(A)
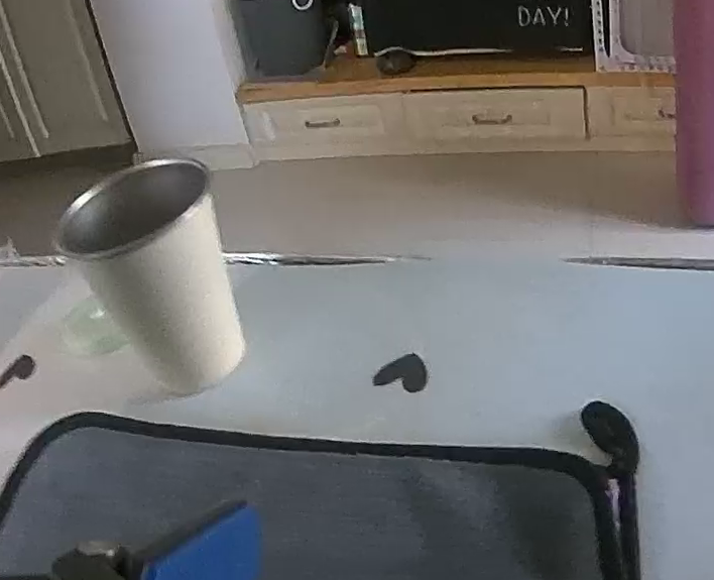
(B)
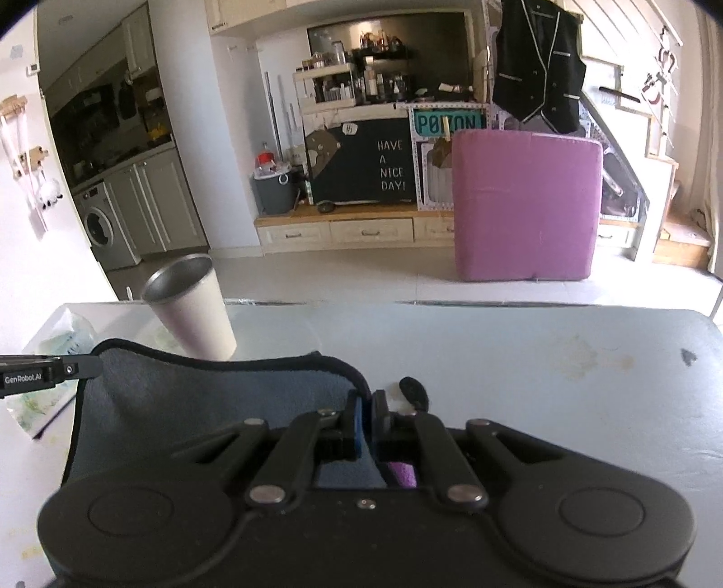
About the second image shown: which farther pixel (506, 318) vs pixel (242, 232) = pixel (242, 232)
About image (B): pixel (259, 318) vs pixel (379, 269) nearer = pixel (259, 318)
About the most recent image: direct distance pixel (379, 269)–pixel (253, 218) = 0.9 m
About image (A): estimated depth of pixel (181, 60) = 2.1 m
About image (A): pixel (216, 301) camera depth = 0.4 m
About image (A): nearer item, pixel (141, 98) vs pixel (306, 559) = pixel (306, 559)
